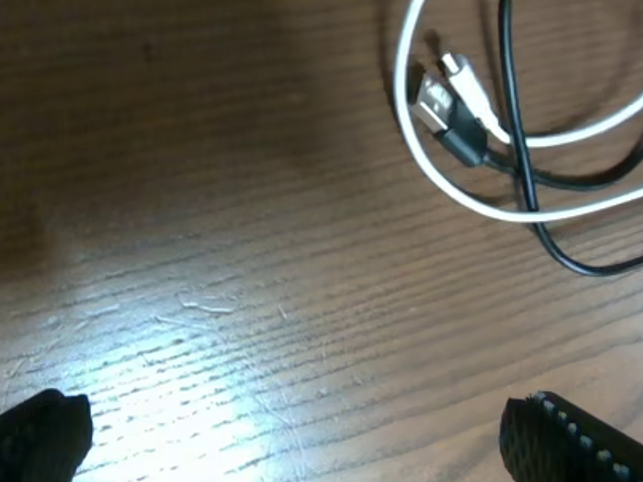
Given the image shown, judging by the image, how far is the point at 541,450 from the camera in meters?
0.090

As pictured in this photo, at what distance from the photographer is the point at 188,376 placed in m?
0.143

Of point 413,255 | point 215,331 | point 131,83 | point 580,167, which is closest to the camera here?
point 131,83

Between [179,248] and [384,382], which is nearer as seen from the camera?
[179,248]

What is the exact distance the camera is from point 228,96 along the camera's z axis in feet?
0.436

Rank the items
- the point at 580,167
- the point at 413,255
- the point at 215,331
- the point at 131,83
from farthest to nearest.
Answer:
1. the point at 580,167
2. the point at 413,255
3. the point at 215,331
4. the point at 131,83

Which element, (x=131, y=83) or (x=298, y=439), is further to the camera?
(x=298, y=439)

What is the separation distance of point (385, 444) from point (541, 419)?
0.309 ft

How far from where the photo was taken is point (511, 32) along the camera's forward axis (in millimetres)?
163

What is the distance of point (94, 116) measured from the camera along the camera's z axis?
121mm

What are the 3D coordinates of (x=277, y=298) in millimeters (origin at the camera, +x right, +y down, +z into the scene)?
(-13, 16, 149)

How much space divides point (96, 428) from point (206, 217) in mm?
64

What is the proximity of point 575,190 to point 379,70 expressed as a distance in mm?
88

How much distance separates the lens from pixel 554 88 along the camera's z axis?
174 millimetres

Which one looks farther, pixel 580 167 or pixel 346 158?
pixel 580 167

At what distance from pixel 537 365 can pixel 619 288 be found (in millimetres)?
46

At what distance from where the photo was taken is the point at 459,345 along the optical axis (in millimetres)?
179

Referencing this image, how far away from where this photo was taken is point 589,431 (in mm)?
78

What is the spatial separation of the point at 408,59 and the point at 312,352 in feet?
0.299

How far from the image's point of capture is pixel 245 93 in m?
0.134

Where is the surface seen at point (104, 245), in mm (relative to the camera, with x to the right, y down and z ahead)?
(-55, 1, 128)

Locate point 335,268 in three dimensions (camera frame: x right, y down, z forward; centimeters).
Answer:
(0.4, 0.8, 15.5)
